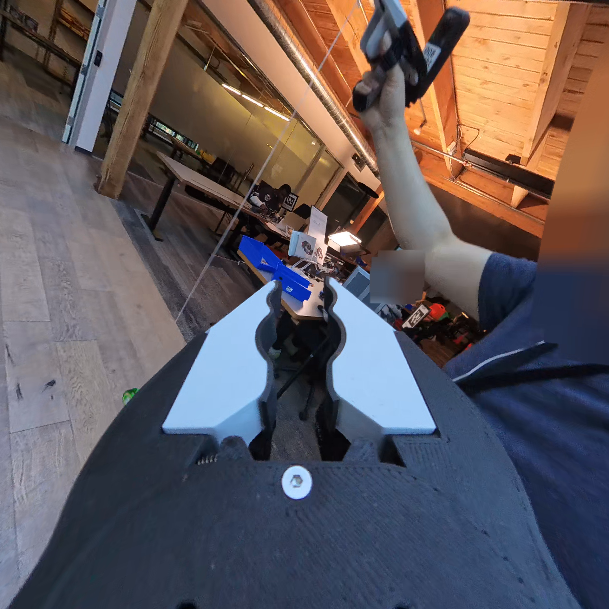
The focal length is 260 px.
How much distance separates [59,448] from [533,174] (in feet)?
16.31

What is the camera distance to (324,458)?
1.15m

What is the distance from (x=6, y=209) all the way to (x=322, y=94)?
4.21 meters

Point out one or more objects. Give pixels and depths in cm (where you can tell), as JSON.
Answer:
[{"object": "dark blue shirt", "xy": [543, 412], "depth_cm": 25.4}, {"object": "wooden post", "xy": [138, 99], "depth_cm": 249.3}, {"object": "green yoyo", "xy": [130, 395]}]

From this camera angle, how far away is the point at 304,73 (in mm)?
3684

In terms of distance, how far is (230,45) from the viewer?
3.76 m

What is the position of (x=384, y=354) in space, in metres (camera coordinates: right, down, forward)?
(0.027, 0.016, 0.085)

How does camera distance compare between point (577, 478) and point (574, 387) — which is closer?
point (577, 478)

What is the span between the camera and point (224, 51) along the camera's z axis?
12.352 ft

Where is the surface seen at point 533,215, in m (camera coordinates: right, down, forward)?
(3.955, -1.532, 4.416)

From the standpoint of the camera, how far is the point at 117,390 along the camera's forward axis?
49.42 inches

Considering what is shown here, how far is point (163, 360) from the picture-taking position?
1556 millimetres

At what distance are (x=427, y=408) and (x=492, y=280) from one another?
424 millimetres

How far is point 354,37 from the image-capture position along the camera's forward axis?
11.133 feet

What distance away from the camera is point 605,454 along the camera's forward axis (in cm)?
21.1

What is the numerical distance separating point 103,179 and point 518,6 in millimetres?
4149

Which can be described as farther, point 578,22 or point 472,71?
point 472,71
